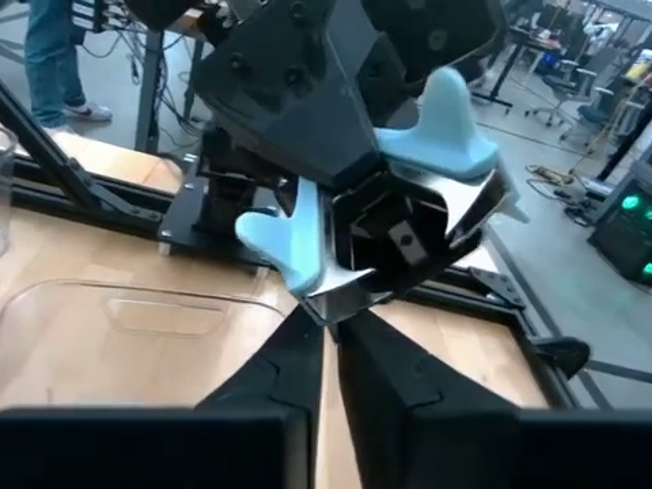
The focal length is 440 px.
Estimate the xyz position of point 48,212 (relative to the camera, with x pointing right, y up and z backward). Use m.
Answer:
(-0.295, 0.034, -0.441)

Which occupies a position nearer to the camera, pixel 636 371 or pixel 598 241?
pixel 636 371

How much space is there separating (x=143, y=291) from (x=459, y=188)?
0.363 metres

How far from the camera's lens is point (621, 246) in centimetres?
310.3

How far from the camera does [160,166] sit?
59.8cm

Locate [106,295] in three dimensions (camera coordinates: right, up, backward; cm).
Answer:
(-19.9, -4.6, -38.3)

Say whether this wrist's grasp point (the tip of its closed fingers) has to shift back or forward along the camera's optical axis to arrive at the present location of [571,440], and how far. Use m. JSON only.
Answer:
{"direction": "back", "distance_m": 0.074}

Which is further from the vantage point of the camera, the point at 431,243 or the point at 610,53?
the point at 610,53

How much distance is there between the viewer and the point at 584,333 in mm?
2294

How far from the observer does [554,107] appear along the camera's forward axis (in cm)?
499.7

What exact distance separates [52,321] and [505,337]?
1.571ft

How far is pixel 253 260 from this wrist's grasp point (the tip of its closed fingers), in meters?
0.362

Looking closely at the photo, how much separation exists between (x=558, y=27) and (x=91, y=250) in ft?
17.535

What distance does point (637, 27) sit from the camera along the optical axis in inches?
161.13

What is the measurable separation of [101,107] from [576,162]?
13.905 ft

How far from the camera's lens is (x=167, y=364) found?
0.348 meters

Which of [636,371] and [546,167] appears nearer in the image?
[636,371]

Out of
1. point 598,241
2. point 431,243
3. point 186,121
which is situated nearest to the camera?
point 431,243

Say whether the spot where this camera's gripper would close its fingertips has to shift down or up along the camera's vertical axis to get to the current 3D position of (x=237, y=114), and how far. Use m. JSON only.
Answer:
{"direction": "up", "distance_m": 0.058}

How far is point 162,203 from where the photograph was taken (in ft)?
1.621

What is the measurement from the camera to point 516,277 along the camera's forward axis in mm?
2559

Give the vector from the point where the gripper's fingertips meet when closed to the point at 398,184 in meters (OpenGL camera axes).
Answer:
(0.017, 0.034, -0.003)

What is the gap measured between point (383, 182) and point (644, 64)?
4593mm

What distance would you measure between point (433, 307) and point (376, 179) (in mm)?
445

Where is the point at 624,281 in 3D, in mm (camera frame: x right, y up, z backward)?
(1914, -241, -2981)

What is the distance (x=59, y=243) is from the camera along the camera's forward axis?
0.414m

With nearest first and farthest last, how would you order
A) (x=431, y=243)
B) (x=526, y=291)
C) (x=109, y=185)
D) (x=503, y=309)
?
1. (x=431, y=243)
2. (x=109, y=185)
3. (x=503, y=309)
4. (x=526, y=291)
